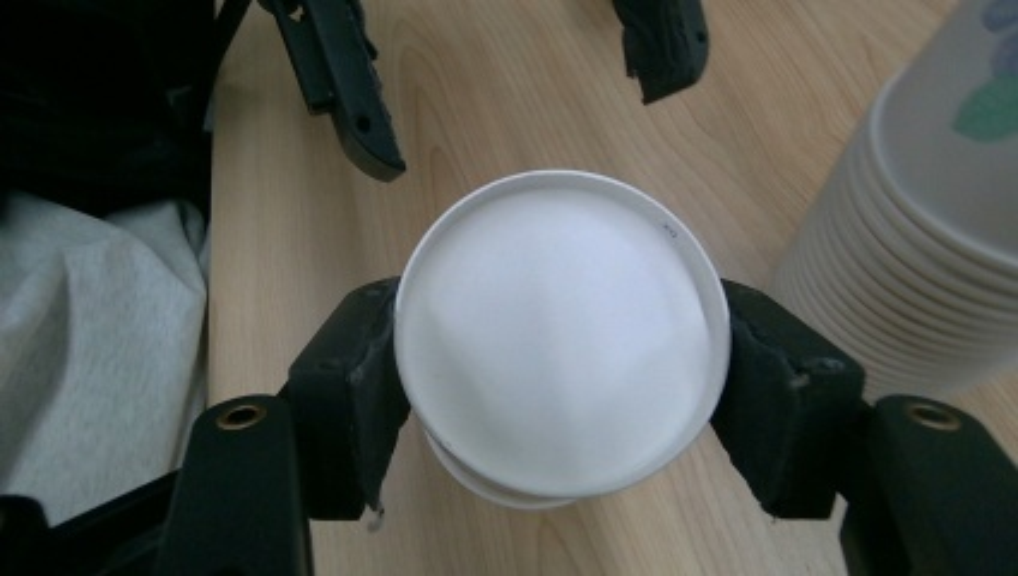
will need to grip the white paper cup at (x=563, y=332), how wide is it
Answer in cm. Around 4.6 centimetres across.
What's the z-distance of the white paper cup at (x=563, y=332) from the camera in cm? It's about 7.2 centimetres away.
